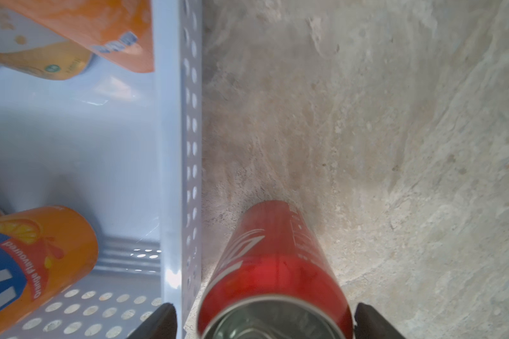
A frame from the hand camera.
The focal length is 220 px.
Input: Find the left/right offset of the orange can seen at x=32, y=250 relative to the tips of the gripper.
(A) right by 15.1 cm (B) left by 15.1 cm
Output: (B) left by 15.1 cm
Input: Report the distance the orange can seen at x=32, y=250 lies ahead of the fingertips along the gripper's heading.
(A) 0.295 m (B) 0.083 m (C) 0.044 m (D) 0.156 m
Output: (C) 0.044 m
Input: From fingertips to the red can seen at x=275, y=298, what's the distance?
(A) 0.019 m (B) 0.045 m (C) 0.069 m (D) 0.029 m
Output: (D) 0.029 m
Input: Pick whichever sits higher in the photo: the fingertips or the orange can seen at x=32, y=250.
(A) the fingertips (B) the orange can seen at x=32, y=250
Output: (B) the orange can seen at x=32, y=250
